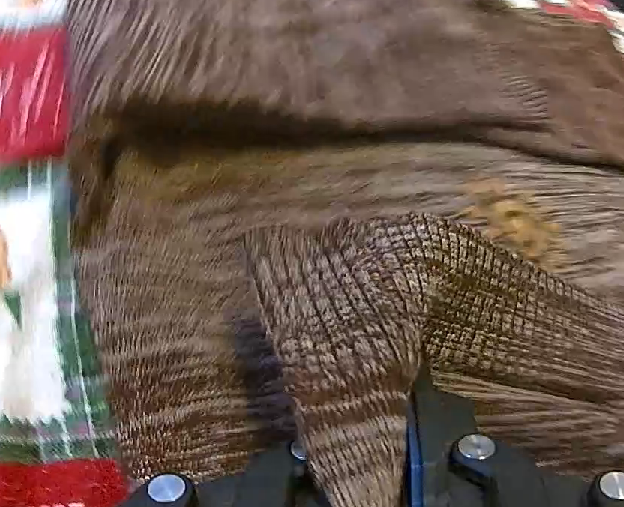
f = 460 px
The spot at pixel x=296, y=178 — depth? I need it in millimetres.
166

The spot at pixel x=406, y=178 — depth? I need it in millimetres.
178

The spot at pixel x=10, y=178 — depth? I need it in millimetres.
140

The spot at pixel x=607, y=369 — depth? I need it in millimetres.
142

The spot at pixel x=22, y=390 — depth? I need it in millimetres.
106

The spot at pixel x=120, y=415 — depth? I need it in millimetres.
110

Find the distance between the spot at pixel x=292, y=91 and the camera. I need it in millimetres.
175

